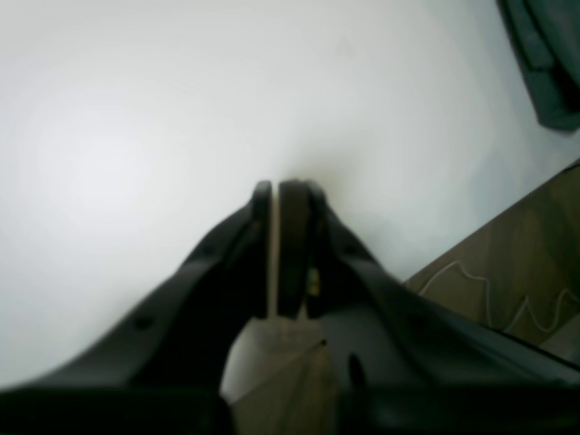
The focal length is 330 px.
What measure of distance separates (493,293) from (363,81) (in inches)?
52.38

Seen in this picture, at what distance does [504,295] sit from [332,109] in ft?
4.54

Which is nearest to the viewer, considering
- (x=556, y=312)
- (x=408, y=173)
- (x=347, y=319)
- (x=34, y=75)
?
(x=347, y=319)

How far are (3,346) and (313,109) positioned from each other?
7.77 inches

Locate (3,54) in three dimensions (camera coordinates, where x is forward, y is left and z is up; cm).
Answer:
(14.0, 12.6, 7.1)

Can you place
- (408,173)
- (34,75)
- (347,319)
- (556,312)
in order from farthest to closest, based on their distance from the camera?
(556,312) → (408,173) → (34,75) → (347,319)

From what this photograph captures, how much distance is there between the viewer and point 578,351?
52.22 inches

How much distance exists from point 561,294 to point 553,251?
0.20 meters

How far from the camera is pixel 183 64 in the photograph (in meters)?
0.16

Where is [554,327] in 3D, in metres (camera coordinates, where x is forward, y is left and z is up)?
(1.368, -1.103, -0.458)

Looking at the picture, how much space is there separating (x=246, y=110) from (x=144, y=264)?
96 millimetres

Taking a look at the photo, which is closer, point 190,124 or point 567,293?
point 190,124

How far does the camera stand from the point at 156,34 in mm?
157

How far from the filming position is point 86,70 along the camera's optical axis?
150mm

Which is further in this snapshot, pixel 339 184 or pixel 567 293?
pixel 567 293

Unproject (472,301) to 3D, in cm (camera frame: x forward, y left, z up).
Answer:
(122.0, -67.6, -31.1)

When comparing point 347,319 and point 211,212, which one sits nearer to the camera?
point 347,319

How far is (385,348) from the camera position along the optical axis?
0.06 metres

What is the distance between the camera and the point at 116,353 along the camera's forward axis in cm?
5.4

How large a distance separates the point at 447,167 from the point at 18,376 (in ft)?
0.88

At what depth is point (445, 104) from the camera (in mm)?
209

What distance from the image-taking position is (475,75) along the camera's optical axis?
214 millimetres

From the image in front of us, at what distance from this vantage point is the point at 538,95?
0.23 m
